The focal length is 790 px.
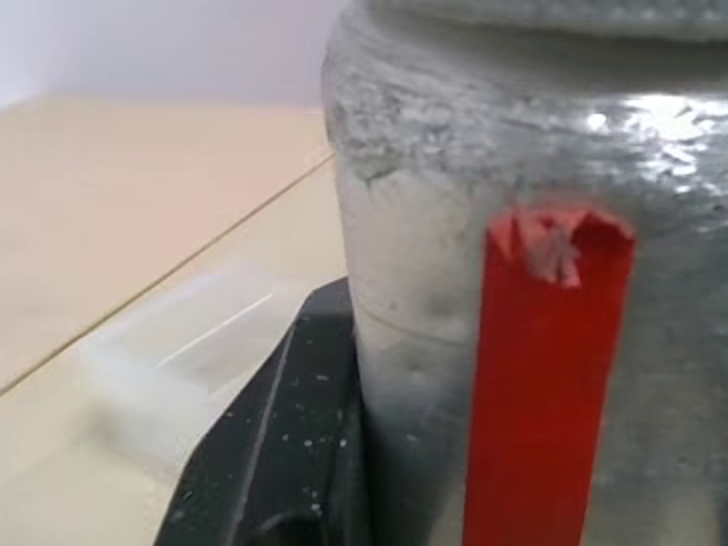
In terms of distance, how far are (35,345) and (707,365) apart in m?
0.325

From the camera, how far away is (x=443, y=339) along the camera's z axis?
60 millimetres

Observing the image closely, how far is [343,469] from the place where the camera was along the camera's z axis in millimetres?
64

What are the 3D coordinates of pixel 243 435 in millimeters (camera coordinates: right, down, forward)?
(-10, 14, 68)

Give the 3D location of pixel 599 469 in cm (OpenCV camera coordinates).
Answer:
(1.8, 1.5, 5.9)

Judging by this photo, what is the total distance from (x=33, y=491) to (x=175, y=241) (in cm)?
18.8

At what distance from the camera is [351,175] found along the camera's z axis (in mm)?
62

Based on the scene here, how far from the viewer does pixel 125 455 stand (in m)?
0.269

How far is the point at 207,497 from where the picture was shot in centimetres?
6.3

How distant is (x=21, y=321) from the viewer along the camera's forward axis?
14.18 inches

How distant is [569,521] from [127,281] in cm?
34.8

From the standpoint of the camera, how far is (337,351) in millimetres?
74

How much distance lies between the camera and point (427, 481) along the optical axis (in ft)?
0.220

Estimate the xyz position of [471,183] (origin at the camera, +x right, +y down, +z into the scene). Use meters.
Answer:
(0.008, -0.006, 0.055)

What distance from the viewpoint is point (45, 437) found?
0.284 meters

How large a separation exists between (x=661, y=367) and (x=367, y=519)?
0.031m
